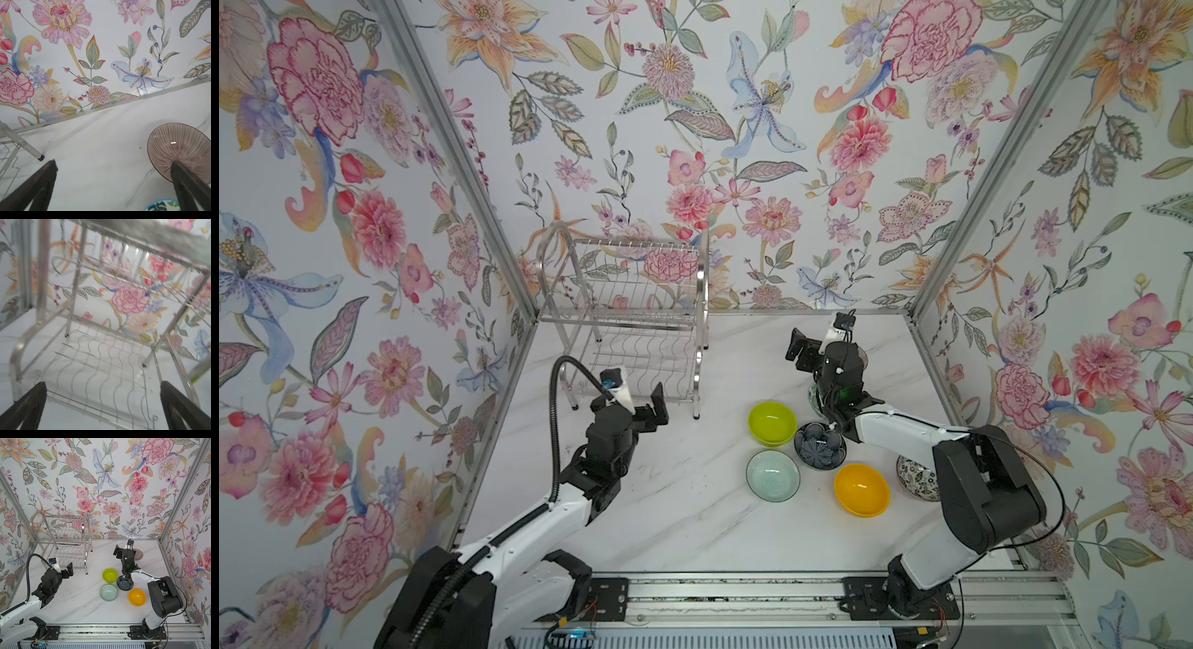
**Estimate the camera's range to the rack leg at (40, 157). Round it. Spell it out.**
thirty-eight centimetres

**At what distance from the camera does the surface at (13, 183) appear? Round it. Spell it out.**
thirty-five centimetres

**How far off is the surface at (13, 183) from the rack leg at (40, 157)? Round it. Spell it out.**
nine centimetres

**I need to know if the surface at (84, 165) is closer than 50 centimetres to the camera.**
yes

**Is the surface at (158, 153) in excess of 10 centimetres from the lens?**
yes

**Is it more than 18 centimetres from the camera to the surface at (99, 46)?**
yes

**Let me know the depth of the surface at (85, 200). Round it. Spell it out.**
twenty-six centimetres

